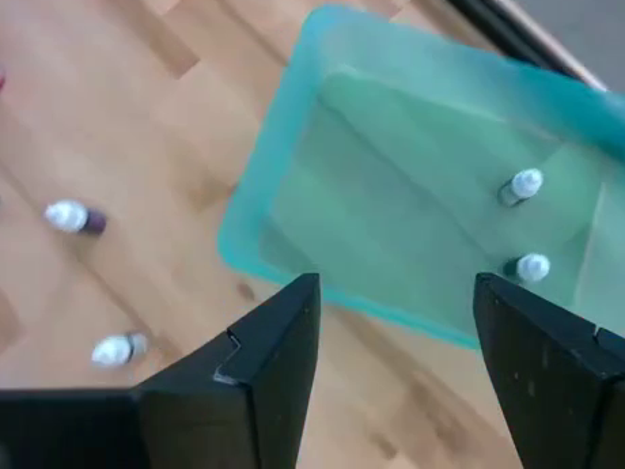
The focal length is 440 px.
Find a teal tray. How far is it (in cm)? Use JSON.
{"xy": [411, 120], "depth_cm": 35.0}
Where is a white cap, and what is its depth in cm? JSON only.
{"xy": [65, 212], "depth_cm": 28.6}
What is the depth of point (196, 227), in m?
0.33
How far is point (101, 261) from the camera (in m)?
0.32
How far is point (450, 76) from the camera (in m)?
0.33
